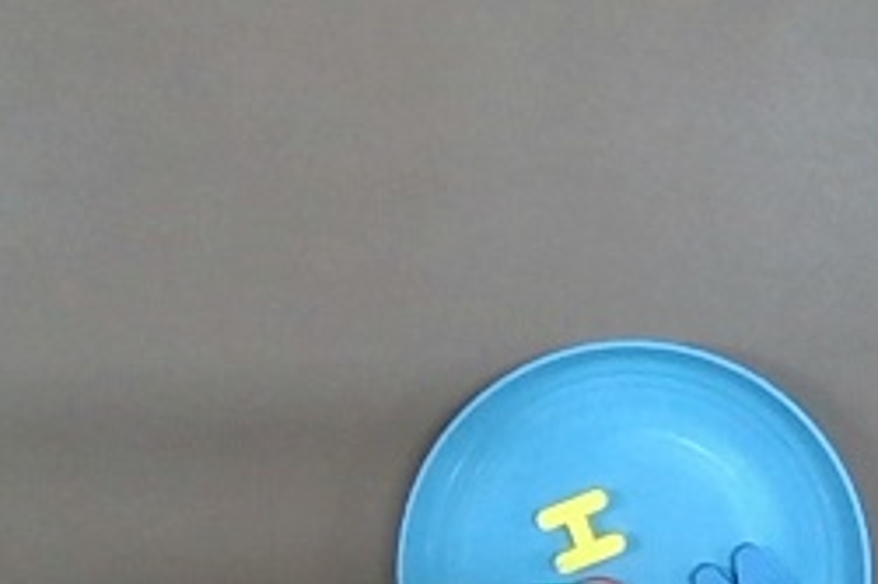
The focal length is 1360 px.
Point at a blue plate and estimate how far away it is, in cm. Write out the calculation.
Position in the image: (638, 582)
Edges: (400, 573), (869, 573)
Size in the image = 869 - 400 = 469 px
Actual size ≈ 19.6 cm
Depth = focal length × actual size / size in the image = 1360 × 19.6 / 469 = 56.8 cm
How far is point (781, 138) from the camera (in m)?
0.569
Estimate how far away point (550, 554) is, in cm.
58.1
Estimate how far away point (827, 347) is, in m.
0.574
